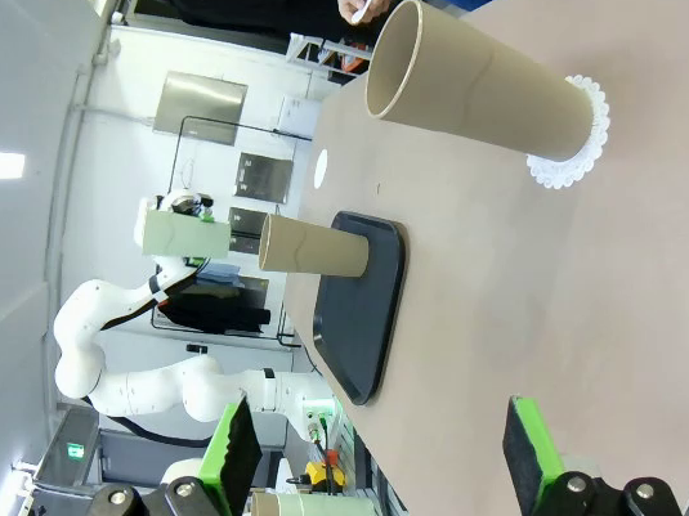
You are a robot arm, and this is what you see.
For this image, is the surface at x=233, y=355 less than 400 inches away from the camera?
(A) Yes (B) No
Answer: (A)
For the surface at x=129, y=511 and the surface at x=338, y=417, which is farther from the camera?
(A) the surface at x=338, y=417 (B) the surface at x=129, y=511
Answer: (A)
What distance separates the surface at x=335, y=205 from the surface at x=621, y=158?
(A) 86.1 inches (B) 27.4 inches (C) 15.4 inches (D) 48.6 inches
Answer: (B)
How far does the camera sit from the surface at x=365, y=130?
(A) 32.7 inches (B) 142.8 inches (C) 87.4 inches (D) 53.5 inches
Answer: (A)
